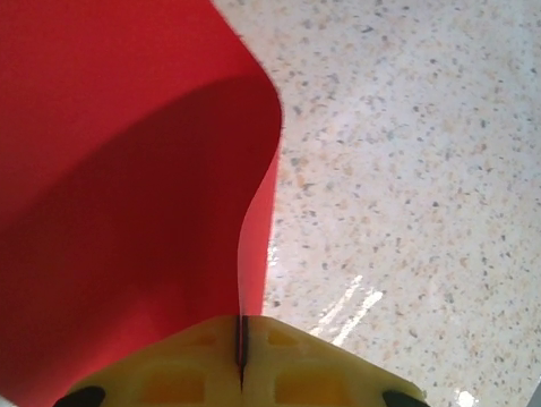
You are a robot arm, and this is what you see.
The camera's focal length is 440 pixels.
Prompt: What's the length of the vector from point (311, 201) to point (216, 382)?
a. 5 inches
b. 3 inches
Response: b. 3 inches

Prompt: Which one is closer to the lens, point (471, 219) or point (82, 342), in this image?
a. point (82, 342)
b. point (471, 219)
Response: a. point (82, 342)

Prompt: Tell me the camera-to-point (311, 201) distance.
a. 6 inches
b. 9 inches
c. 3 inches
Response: a. 6 inches

